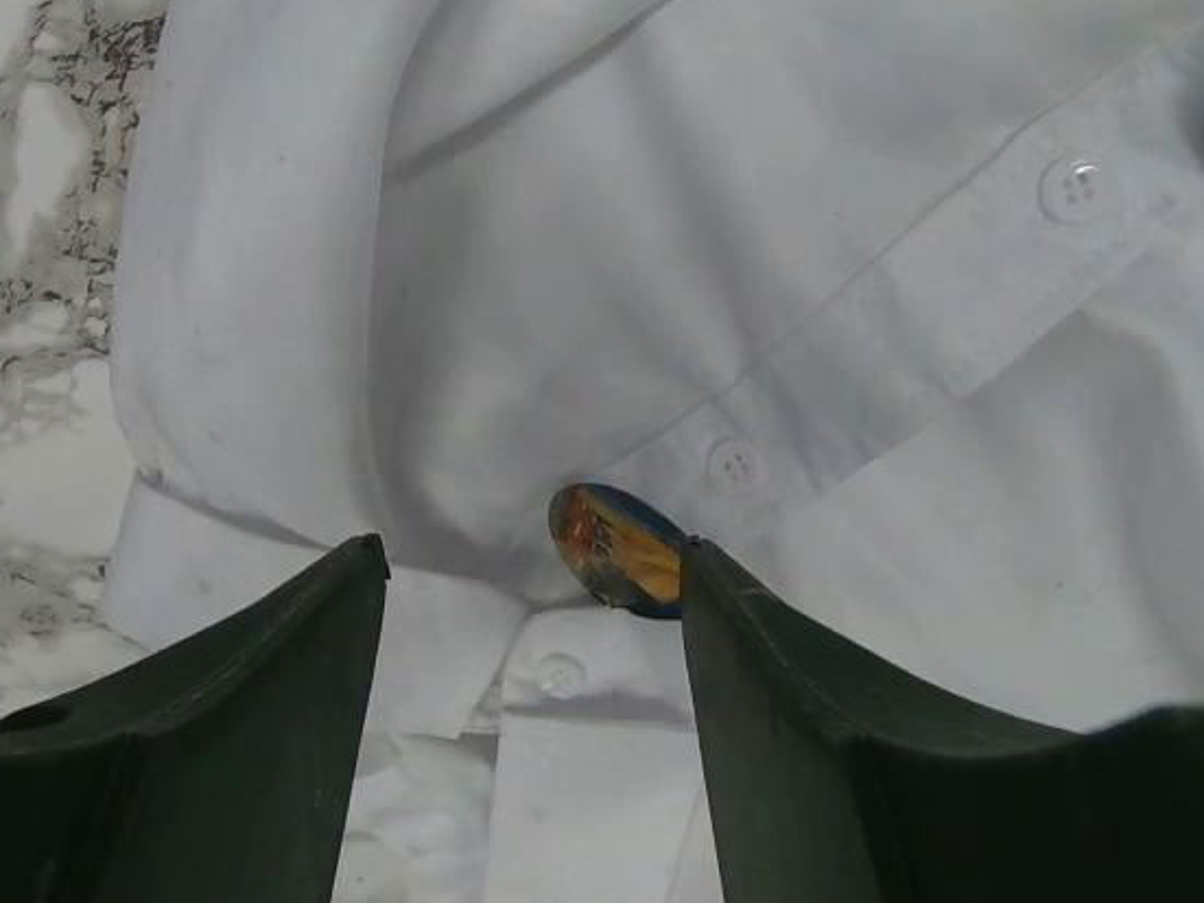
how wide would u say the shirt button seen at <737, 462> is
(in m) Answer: 0.011 m
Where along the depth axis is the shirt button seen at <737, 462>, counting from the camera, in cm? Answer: 18.1 cm
